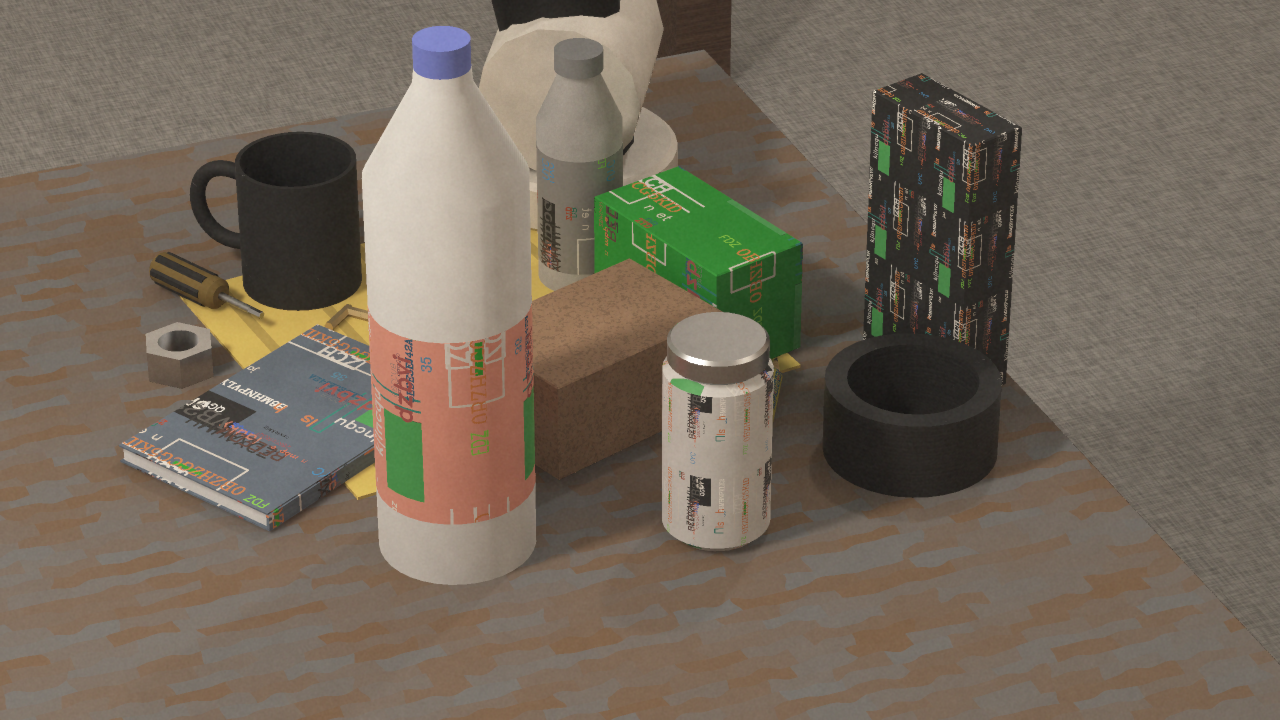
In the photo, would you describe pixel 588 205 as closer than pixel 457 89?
No

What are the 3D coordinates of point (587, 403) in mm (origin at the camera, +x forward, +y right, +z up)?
(2006, -30, -25)

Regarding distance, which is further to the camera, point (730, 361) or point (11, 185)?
point (11, 185)

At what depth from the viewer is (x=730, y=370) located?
1.895 meters

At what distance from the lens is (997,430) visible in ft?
6.643

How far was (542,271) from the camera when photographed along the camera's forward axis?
86.72 inches

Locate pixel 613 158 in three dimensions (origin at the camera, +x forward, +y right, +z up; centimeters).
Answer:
(215.6, -1.6, 12.3)

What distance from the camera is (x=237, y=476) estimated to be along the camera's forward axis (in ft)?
6.561

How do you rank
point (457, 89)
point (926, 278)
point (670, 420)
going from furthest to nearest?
point (926, 278)
point (670, 420)
point (457, 89)

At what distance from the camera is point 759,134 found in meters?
2.381

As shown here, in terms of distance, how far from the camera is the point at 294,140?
2197 mm

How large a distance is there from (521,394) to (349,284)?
324 mm

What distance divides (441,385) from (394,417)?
40mm

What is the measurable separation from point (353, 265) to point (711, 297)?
0.806ft

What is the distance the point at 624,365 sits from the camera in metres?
2.014

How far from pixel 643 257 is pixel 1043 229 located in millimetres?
1421

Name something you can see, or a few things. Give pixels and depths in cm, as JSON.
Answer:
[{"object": "jar", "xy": [717, 431], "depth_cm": 191.2}, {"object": "box", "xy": [705, 249], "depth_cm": 209.5}]

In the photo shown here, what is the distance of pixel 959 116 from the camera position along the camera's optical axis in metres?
2.029
